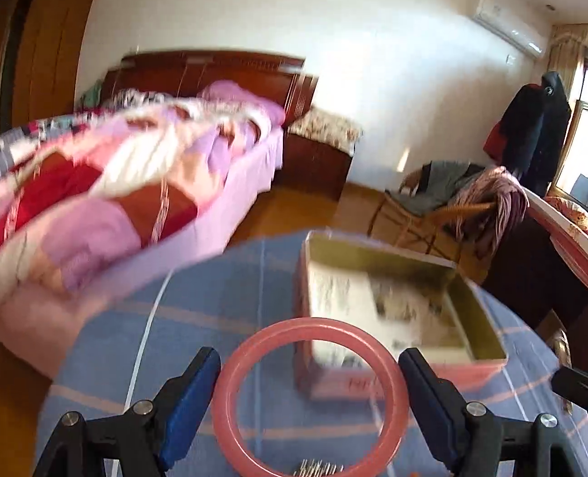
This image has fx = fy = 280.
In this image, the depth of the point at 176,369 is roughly 17.3 cm.
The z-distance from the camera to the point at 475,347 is 23.5 cm.
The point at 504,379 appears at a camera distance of 21.6 cm.
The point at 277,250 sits 32.5 cm from the camera.
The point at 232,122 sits 114.5 cm from the camera.
